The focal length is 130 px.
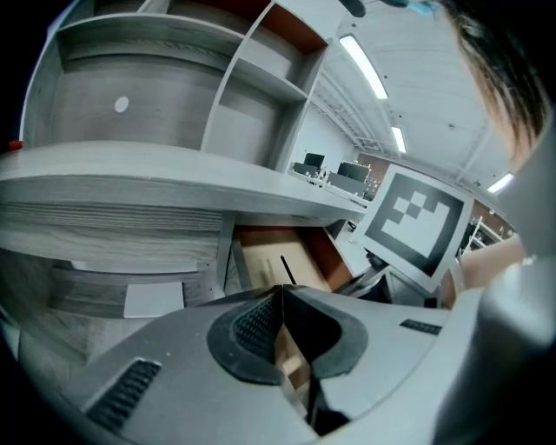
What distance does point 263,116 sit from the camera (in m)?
0.406

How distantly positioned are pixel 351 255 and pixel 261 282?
1925mm

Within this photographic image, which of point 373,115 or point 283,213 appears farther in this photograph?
point 373,115

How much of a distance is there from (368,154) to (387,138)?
1277 mm

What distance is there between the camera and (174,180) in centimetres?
4.1

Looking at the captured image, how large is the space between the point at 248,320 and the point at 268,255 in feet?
0.499

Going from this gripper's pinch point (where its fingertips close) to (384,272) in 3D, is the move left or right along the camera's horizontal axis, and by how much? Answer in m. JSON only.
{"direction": "right", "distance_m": 0.058}

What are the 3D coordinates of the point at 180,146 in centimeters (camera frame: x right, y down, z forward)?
(-31.3, -23.6, 32.1)

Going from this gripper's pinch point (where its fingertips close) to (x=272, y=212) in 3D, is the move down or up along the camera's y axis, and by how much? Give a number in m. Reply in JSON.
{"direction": "up", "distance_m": 0.058}

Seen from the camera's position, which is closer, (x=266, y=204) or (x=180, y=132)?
(x=266, y=204)

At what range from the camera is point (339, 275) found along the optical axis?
0.724ft

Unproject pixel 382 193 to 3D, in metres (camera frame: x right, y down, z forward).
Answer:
(0.074, -0.020, 0.080)

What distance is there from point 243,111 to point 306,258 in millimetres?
499

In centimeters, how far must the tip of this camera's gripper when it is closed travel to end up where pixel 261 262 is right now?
9.4

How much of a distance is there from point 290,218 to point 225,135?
40.3 cm

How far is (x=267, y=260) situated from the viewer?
205 millimetres

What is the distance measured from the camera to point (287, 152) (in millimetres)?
417

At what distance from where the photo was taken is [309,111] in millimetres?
2873

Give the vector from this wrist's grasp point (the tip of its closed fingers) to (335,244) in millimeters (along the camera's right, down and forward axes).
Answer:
(97, -9, 125)

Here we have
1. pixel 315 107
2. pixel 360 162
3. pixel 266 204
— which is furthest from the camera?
pixel 360 162

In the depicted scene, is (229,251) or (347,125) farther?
(347,125)

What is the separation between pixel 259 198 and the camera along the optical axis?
0.214ft

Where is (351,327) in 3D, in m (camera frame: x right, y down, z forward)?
(0.032, 0.047, 0.045)

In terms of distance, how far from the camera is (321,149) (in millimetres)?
3641

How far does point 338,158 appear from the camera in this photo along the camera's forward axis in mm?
4129

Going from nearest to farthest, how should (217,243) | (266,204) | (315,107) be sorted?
(266,204) → (217,243) → (315,107)

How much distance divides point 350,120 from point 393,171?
175.99 inches
